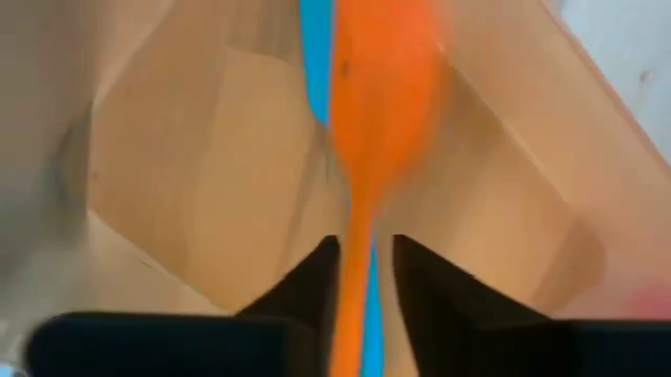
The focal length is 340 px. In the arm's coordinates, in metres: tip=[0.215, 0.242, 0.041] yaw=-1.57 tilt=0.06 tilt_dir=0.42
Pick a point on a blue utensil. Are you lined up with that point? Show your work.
Blue utensil: at (315, 42)
Spot straight below the gripper: (361, 196)
Gap right in the picture ~ -0.020 m
Gap up in the picture ~ 0.065 m
Picture right, in the arm's axes = (cos(yaw), sin(yaw)) = (cos(-1.57), sin(-1.57)) = (0.001, -1.000)
Picture up, in the arm's axes = (-sin(yaw), cos(yaw)) = (1.000, 0.001)
Move = gap right * picture right + gap up * picture up = -0.020 * (0.001, -1.000) + 0.065 * (1.000, 0.001) = (0.065, 0.020) m
Goal = tip + move = (0.215, 0.242) + (0.065, 0.020) = (0.280, 0.262) m
Distance to move = sqrt(0.065**2 + 0.020**2) = 0.068 m
Lined up (within 0.02 m)? 0.068 >= 0.02, so no
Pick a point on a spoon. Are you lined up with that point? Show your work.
Spoon: at (383, 94)
Spot straight below the gripper: (361, 196)
Gap right in the picture ~ 0.008 m
Gap up in the picture ~ 0.045 m
Picture right, in the arm's axes = (cos(yaw), sin(yaw)) = (cos(-1.57), sin(-1.57)) = (0.001, -1.000)
Picture up, in the arm's axes = (-sin(yaw), cos(yaw)) = (1.000, 0.001)
Move = gap right * picture right + gap up * picture up = 0.008 * (0.001, -1.000) + 0.045 * (1.000, 0.001) = (0.045, -0.008) m
Goal = tip + move = (0.215, 0.242) + (0.045, -0.008) = (0.260, 0.234) m
Distance to move = sqrt(0.045**2 + (-0.008)**2) = 0.046 m
Lined up (within 0.02 m)? 0.046 >= 0.02, so no
